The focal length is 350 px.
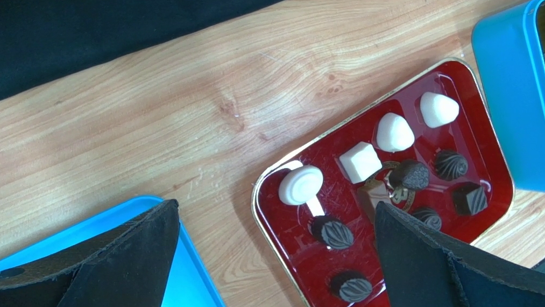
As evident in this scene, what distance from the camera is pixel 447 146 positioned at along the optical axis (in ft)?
1.09

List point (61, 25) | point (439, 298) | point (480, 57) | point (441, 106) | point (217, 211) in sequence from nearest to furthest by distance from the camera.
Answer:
1. point (439, 298)
2. point (61, 25)
3. point (217, 211)
4. point (441, 106)
5. point (480, 57)

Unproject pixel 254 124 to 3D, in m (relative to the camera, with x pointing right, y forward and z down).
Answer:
(-0.014, 0.275, -0.022)

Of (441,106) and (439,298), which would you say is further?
(441,106)

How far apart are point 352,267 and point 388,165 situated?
0.314 feet

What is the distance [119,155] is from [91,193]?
0.103ft

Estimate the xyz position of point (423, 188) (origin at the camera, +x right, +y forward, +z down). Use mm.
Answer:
(134, 305, 31)

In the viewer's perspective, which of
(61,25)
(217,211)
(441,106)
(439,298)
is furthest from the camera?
(441,106)

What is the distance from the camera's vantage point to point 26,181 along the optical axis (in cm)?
22.7

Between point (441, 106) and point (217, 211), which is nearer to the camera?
point (217, 211)

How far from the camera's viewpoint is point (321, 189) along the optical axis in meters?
0.29

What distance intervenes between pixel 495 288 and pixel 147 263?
96mm

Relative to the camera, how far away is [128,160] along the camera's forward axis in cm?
24.6

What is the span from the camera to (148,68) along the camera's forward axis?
24.9 centimetres

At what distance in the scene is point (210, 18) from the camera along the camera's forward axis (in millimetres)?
253

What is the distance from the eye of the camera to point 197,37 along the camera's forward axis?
0.851ft

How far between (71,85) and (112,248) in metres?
0.18

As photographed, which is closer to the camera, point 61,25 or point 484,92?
point 61,25

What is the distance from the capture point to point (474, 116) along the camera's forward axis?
33.2 centimetres

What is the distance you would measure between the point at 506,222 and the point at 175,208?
36.9cm

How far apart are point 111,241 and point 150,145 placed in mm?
164

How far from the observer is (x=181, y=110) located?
0.26 m

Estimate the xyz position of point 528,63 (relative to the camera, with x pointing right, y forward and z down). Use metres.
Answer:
(0.222, 0.300, -0.078)
